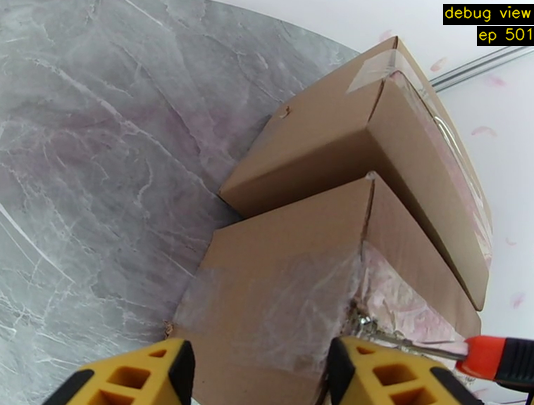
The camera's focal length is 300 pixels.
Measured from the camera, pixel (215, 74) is 29.1 centimeters away.
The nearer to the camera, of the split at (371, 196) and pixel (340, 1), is the split at (371, 196).
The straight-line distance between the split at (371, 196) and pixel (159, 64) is 23.7 centimeters.
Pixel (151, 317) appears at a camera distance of 20.5 centimeters.
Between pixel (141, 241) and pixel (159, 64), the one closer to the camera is pixel (141, 241).
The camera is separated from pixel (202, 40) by 28.9 centimeters.
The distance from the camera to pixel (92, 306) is 17.9 centimeters.
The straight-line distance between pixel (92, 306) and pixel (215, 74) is 25.1 centimeters.
